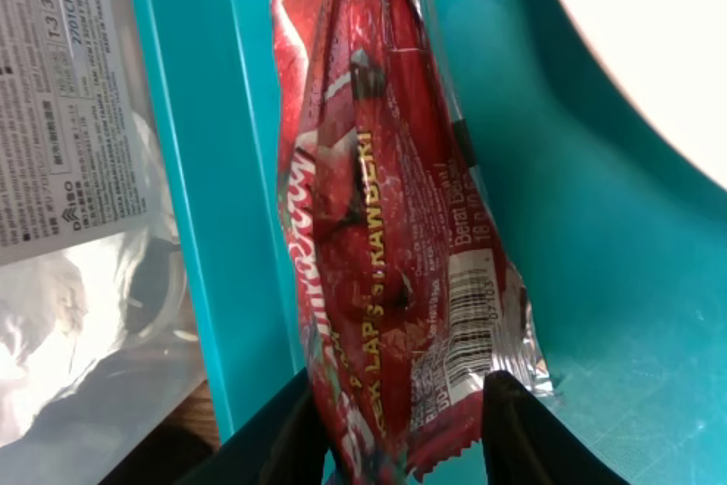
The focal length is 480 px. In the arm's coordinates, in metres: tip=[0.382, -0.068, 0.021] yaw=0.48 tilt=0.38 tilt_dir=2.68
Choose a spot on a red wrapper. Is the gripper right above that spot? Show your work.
Red wrapper: pixel (414, 307)
Going straight down, the gripper lands at: (403, 390)
Offset right in the image: about 0.005 m
Offset up in the image: about 0.022 m
Image right, in the arm's axes = (cos(yaw), sin(yaw)) = (cos(0.48), sin(0.48)) = (0.887, 0.462)
Image up, in the arm's axes = (-sin(yaw), cos(yaw)) = (-0.462, 0.887)
Move = offset right * image right + offset up * image up = 0.005 * (0.887, 0.462) + 0.022 * (-0.462, 0.887) = (-0.006, 0.022) m
Target = tip + move = (0.382, -0.068) + (-0.006, 0.022) = (0.376, -0.046) m
Distance to move = sqrt((-0.006)^2 + 0.022^2) = 0.023 m
Lined up (within 0.02 m)? 0.023 >= 0.02, so no
